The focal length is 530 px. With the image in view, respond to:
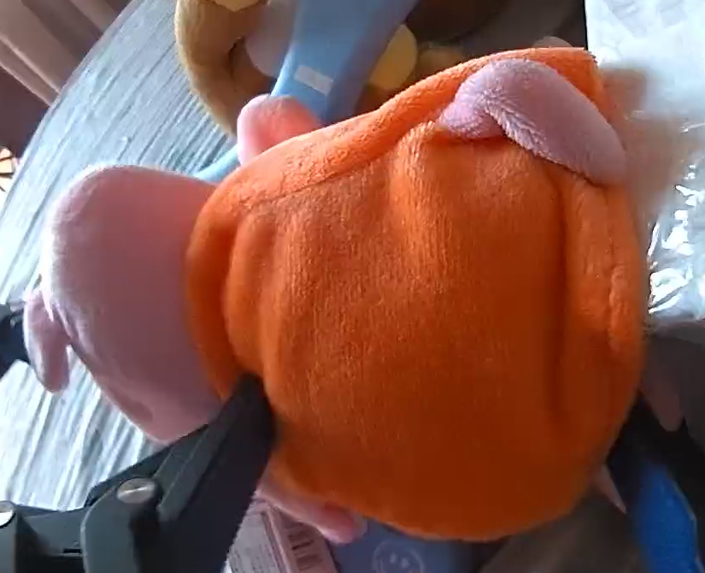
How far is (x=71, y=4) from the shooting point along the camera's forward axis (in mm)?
1120

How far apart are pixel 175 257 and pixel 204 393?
0.109ft

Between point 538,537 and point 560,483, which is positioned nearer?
point 560,483

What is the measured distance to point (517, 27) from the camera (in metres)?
0.210

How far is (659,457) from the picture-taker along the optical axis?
75mm

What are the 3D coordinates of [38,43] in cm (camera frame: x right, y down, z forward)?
(-86.2, -60.1, 110.6)

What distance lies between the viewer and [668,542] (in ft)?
0.219

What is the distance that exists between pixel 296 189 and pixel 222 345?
3.8 cm

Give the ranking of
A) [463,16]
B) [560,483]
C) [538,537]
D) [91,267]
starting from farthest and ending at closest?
[463,16] > [538,537] > [91,267] > [560,483]

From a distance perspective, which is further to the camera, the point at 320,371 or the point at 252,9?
the point at 252,9

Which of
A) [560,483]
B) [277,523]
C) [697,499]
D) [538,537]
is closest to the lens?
[697,499]

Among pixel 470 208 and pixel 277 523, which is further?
pixel 277 523

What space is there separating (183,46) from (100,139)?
220mm

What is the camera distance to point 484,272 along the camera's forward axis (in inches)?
3.19

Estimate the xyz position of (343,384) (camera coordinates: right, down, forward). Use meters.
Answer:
(-0.002, 0.017, 0.094)

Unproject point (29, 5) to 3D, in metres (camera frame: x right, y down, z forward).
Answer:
(-0.888, -0.691, 1.051)

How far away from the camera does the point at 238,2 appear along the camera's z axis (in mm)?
153

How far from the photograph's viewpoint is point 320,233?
96 millimetres

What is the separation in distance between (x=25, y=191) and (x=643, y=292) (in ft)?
1.547

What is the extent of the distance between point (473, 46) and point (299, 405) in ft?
0.612

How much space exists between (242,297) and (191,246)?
0.020 m

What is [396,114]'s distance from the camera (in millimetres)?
93

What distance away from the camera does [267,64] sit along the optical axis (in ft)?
0.584
